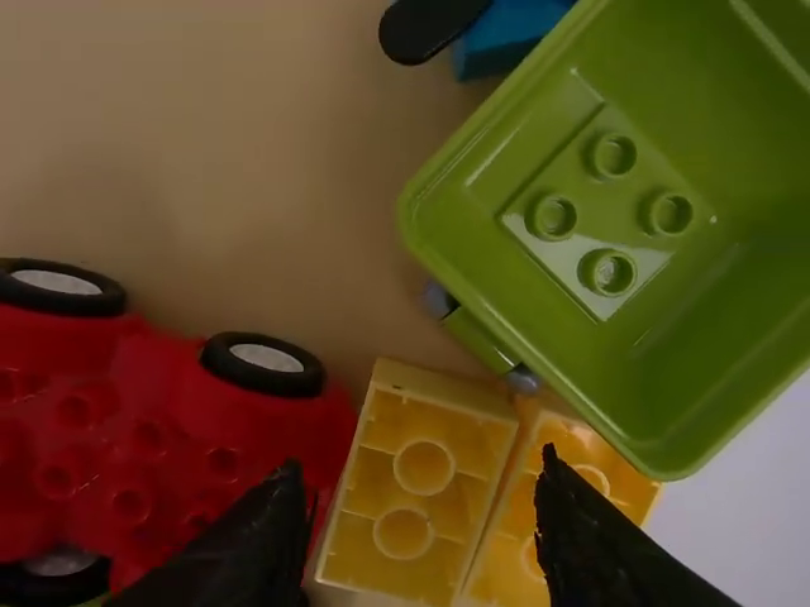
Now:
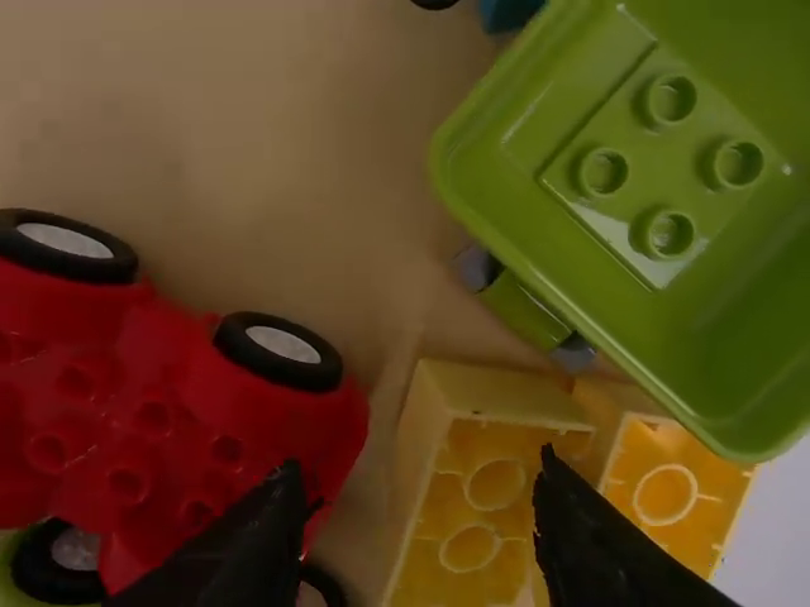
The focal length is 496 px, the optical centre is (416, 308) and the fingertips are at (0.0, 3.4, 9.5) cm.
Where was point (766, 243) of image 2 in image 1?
[695, 284]
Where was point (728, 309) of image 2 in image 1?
[661, 341]
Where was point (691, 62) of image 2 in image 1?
[635, 122]
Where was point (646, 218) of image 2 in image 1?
[592, 258]
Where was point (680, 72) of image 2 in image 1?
[623, 132]
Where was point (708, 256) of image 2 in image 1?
[645, 293]
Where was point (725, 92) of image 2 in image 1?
[663, 151]
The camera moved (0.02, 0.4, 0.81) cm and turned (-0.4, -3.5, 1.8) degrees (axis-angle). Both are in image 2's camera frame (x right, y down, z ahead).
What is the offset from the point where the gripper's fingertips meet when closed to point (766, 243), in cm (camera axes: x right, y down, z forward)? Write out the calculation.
In image 1: (695, 284)
Lens distortion: small
With the camera's turn undone = (695, 284) rotated by (0.4, 3.5, -1.8) degrees = (735, 270)
Shift in x = 735 - 766 = -31 px
Pixels from centre = 735 - 416 = 319 px
Depth = (focal length * move right - pixels from centre * move ahead) / shift = (496 * 0.02 - 319 * 0.81) / (-31) = (9.92 - 258.39) / (-31) = -248.47 / (-31) = 8.0 cm
Right of the camera = (x - centre x) * depth / focal length = (766 - 416) * 8.0 / 496 = 5.6 cm
Down from the camera = (y - centre y) * depth / focal length = (243 - 308) * 8.0 / 496 = -1.0 cm
Offset = (right, down, depth) - fingertips = (5.6, -1.0, 8.0) - (0.0, 3.4, 9.5) = (5.6, -4.4, -1.5) cm
Would closing now pinch that exact spot? no
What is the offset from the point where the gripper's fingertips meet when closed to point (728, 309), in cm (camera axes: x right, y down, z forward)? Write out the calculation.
In image 1: (661, 341)
Lens distortion: small
With the camera's turn undone = (661, 341) rotated by (0.4, 3.5, -1.8) degrees = (701, 330)
Shift in x = 701 - 728 = -27 px
Pixels from centre = 701 - 416 = 285 px
Depth = (focal length * move right - pixels from centre * move ahead) / shift = (496 * 0.02 - 285 * 0.81) / (-27) = (9.92 - 230.85) / (-27) = -220.93 / (-27) = 8.2 cm
Right of the camera = (x - centre x) * depth / focal length = (728 - 416) * 8.2 / 496 = 5.2 cm
Down from the camera = (y - centre y) * depth / focal length = (309 - 308) * 8.2 / 496 = 0.0 cm
Offset = (right, down, depth) - fingertips = (5.2, 0.0, 8.2) - (0.0, 3.4, 9.5) = (5.2, -3.4, -1.3) cm
Would closing now pinch that exact spot? no
